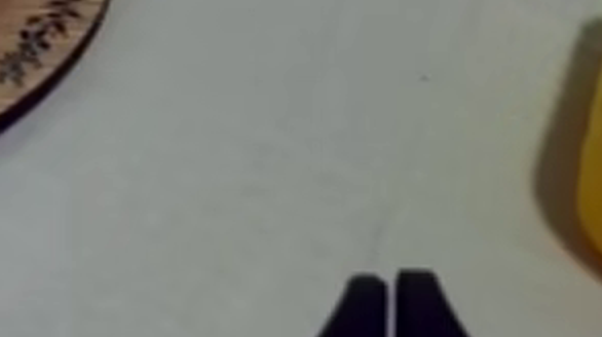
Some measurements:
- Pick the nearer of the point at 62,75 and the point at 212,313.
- the point at 212,313
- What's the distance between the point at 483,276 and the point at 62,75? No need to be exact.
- 203 mm
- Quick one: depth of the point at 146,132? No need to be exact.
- 337 mm
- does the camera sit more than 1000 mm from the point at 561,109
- no
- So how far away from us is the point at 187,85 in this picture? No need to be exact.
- 359 mm
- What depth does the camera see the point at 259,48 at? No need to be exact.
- 385 mm
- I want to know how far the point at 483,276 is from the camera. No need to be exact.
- 329 mm
